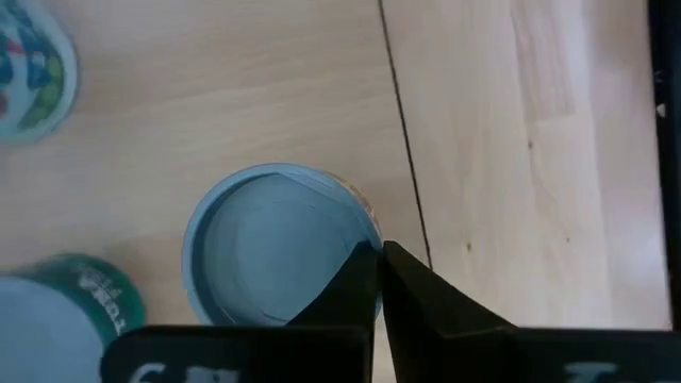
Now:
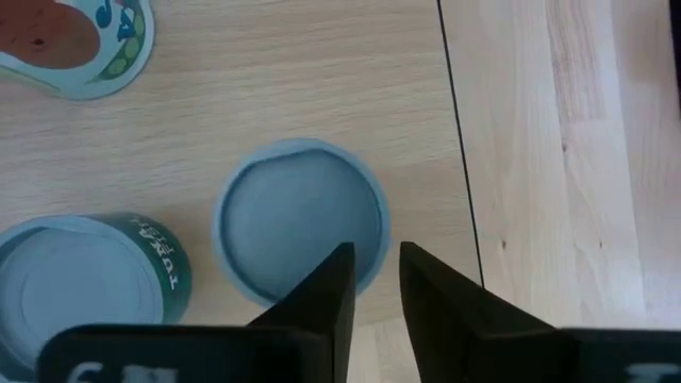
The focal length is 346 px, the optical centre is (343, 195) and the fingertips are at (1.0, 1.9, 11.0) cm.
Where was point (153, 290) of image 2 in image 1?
[93, 343]
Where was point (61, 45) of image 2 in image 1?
out of view
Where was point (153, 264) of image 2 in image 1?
[91, 317]
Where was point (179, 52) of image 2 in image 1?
[106, 89]
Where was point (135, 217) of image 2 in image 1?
[80, 261]
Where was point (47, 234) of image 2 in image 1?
out of view
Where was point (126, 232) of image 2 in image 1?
[60, 288]
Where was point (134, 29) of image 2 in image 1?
[49, 73]
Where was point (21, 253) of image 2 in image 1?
out of view
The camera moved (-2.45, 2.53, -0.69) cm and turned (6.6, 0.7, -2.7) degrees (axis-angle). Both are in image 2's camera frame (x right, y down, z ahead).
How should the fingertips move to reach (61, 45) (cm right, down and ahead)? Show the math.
In image 1: out of view, so can't triangulate
Depth by eye ≈ 10.8 cm
Right of the camera ≈ -8.9 cm
Down from the camera ≈ -4.8 cm
From the fingertips = (right, down, depth) - fingertips = (-8.9, -4.8, 10.8) - (1.0, 1.9, 11.0) = (-9.9, -6.7, -0.2) cm
Would closing now pinch that exact spot? no
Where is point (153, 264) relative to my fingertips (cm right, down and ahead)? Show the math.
In image 1: (91, 317)
Lens distortion: small
With the camera's turn undone = (91, 317) rotated by (-6.6, -0.7, 2.7) degrees = (65, 352)
Shift in x = 65 - 153 = -88 px
Pixels from centre = 65 - 343 = -278 px
Depth = (focal length * move right - pixels from centre * move ahead) / shift = (346 * (-2.45) - (-278) * (-0.69)) / (-88) = (-847.7 - 191.82) / (-88) = -1039.52 / (-88) = 11.8 cm
Right of the camera = (x - centre x) * depth / focal length = (153 - 343) * 11.8 / 346 = -6.5 cm
Down from the camera = (y - centre y) * depth / focal length = (264 - 195) * 11.8 / 346 = 2.4 cm
From the fingertips = (right, down, depth) - fingertips = (-6.5, 2.4, 11.8) - (1.0, 1.9, 11.0) = (-7.5, 0.5, 0.8) cm
Would closing now pinch that exact spot? no
